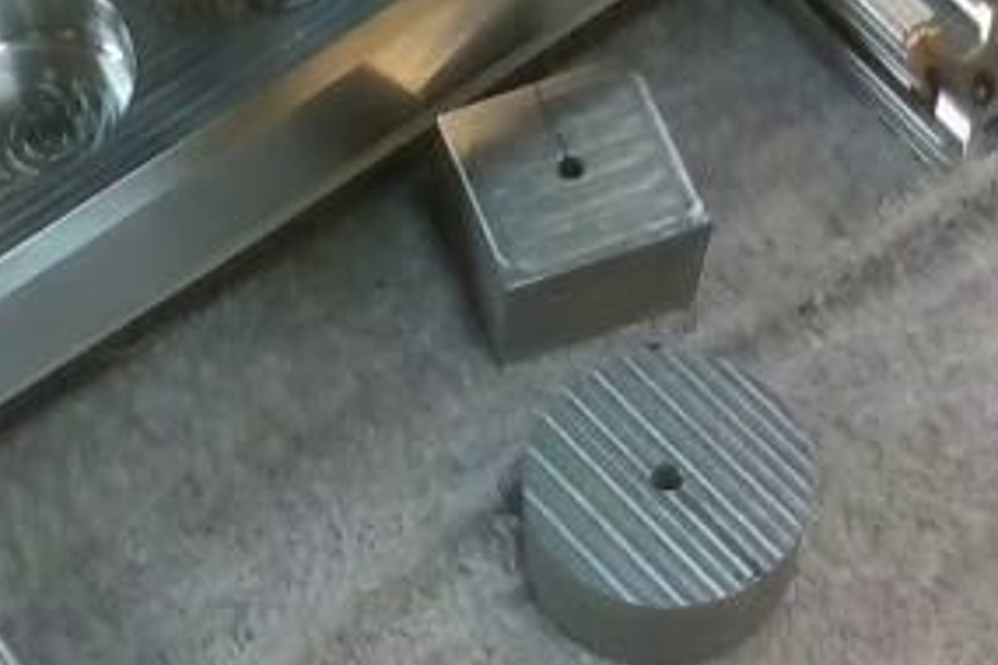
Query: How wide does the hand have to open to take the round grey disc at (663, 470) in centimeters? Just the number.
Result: 4.9
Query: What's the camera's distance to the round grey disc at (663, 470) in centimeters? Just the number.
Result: 37.1
